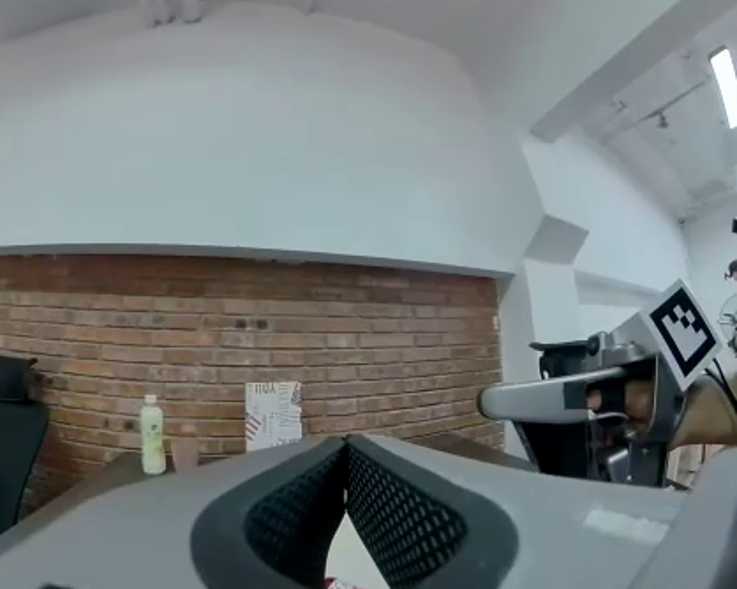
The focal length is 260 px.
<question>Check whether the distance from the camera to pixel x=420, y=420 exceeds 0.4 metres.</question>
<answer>Yes.</answer>
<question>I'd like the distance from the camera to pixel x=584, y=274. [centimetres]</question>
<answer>142.3 centimetres.</answer>
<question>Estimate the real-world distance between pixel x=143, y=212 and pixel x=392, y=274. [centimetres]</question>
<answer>95.8 centimetres.</answer>
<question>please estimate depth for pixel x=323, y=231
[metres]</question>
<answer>0.895 metres.</answer>
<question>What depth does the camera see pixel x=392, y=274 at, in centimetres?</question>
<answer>111.2 centimetres.</answer>
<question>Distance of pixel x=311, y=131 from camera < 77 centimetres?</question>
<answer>No.</answer>
